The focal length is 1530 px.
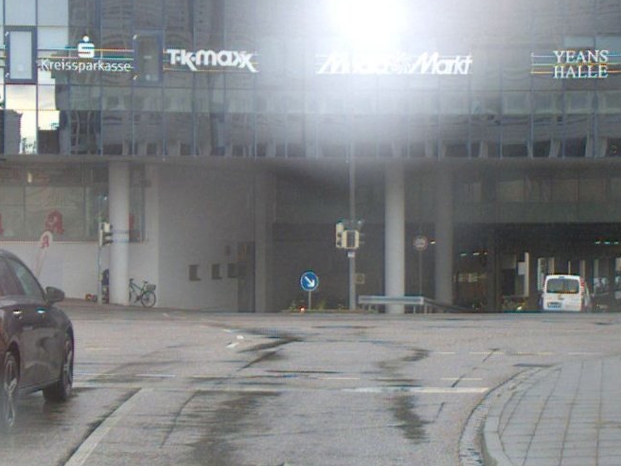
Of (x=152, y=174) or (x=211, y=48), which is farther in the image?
(x=152, y=174)

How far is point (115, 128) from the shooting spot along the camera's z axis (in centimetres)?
5729

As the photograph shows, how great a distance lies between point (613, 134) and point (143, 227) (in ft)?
148

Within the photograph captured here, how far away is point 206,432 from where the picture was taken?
12356 millimetres

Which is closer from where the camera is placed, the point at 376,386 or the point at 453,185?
the point at 376,386

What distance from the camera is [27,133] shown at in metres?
56.6

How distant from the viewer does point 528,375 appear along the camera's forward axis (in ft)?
59.2

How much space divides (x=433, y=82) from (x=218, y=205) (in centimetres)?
1328

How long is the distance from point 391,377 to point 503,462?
21.7 ft

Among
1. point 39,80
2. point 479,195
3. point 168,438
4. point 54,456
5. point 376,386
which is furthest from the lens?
point 479,195

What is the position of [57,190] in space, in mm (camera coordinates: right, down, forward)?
(-10348, -1638, 61972)

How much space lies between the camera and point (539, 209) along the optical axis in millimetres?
69700

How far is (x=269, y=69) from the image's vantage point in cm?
5936

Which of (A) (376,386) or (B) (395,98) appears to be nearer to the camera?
(A) (376,386)

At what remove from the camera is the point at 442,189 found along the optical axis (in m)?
70.4

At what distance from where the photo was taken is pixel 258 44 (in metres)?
59.2

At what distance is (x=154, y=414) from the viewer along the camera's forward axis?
13.6 meters

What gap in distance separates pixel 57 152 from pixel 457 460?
4692 cm

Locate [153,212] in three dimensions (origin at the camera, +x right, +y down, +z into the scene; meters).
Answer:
(-6.52, -0.81, 63.17)

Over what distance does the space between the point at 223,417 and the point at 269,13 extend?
46802 millimetres

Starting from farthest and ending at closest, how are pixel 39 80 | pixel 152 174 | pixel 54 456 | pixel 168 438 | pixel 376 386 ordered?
pixel 152 174 → pixel 39 80 → pixel 376 386 → pixel 168 438 → pixel 54 456

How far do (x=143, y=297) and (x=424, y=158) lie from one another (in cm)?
1279

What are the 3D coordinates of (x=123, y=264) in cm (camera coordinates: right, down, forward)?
(-745, 120, 6057)
